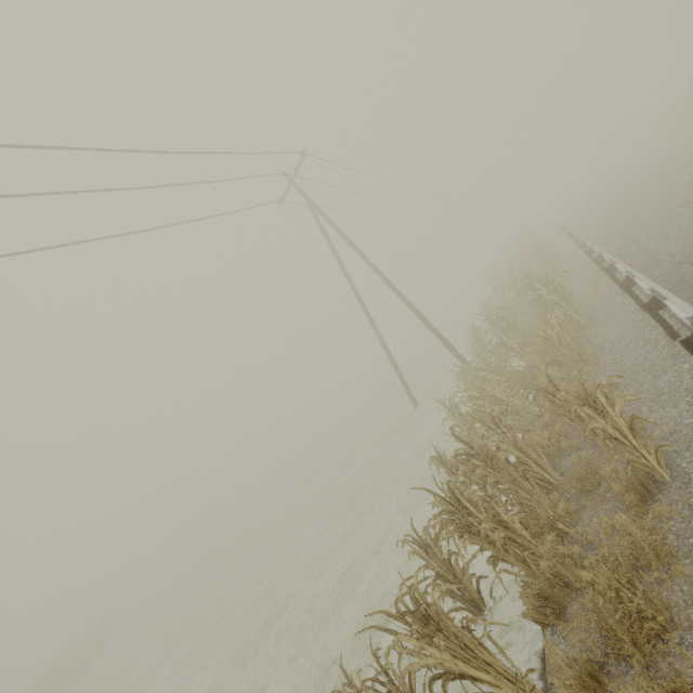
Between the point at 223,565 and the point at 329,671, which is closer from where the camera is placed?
the point at 329,671

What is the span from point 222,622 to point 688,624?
1681cm

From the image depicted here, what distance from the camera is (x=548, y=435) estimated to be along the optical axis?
6344 millimetres

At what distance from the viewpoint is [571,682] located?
3.20 metres

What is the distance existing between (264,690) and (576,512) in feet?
29.2

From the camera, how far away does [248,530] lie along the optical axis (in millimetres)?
26062

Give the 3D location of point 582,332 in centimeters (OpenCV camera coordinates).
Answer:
(644, -37, 947)

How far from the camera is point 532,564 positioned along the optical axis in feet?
13.9

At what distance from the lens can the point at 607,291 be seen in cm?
1090

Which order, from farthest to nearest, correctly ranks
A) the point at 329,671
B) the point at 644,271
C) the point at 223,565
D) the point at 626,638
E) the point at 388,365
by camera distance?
the point at 388,365 → the point at 223,565 → the point at 644,271 → the point at 329,671 → the point at 626,638

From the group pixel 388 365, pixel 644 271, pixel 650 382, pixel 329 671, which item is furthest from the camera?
pixel 388 365

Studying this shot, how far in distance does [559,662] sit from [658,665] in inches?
32.4

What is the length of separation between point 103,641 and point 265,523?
21.1 metres

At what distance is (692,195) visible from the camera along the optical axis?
1152 centimetres

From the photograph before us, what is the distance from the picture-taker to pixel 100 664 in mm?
25188

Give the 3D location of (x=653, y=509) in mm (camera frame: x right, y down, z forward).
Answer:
(3776, 2004, 4262)

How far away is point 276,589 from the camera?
43.7ft

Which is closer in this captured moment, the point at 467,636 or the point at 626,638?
the point at 626,638

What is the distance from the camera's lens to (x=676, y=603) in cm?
336

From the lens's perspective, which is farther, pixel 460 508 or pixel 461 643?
pixel 460 508

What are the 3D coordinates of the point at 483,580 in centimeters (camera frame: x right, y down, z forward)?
(252, 432, 638)
